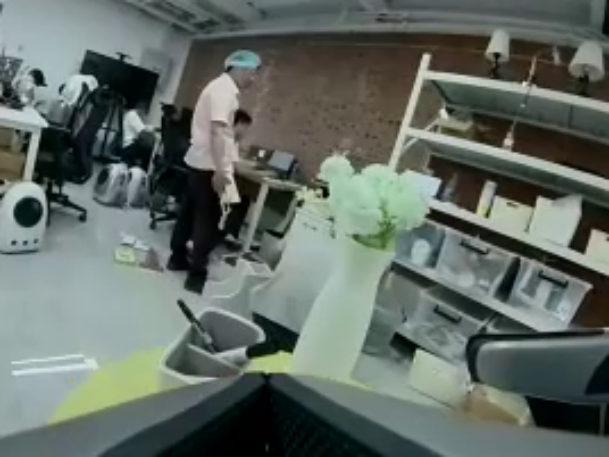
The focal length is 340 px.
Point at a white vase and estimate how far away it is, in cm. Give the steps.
Pixel: (330, 344)
Endpoints: (316, 301), (369, 320)
Span in the image = √((369 - 316)² + (320 - 301)²) = 56 px
Actual span ≈ 7.7 cm
Depth = focal length × actual span / span in the image = 340 × 7.7 / 56 = 46.8 cm
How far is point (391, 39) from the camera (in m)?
3.041
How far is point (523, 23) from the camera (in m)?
2.103
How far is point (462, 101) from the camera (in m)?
2.392
